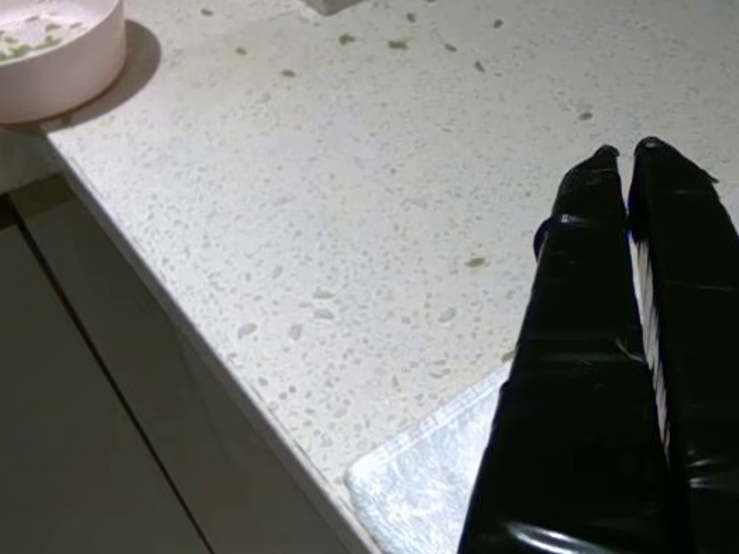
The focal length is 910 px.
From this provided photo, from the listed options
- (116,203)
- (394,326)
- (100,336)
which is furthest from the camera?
(100,336)

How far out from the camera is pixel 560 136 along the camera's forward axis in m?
0.458

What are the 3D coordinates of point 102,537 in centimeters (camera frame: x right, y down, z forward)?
(-19.7, 19.8, 77.1)

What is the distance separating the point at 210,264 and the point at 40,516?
37.0 centimetres

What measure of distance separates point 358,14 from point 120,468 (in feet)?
1.272

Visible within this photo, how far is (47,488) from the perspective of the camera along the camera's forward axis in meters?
0.707

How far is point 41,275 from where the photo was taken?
0.598 meters

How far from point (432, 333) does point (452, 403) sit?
4.2cm

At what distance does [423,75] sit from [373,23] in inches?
2.51

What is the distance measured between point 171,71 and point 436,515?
32.1cm

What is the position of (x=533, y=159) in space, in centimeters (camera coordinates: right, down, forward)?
(8.2, -5.8, 44.9)

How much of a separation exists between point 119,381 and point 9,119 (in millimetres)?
228

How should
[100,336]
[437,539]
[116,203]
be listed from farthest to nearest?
1. [100,336]
2. [116,203]
3. [437,539]

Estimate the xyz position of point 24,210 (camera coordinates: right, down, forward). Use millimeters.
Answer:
(-187, -39, 561)

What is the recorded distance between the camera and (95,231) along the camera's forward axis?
1.952 feet

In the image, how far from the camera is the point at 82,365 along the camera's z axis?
66.0 centimetres

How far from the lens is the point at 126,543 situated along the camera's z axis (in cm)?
79.1

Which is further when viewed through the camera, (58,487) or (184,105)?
(58,487)

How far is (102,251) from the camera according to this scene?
607 mm

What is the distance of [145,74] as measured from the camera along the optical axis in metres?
0.540

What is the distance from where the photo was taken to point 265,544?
90.9 cm

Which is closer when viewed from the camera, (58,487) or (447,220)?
(447,220)

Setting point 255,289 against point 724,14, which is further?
point 724,14
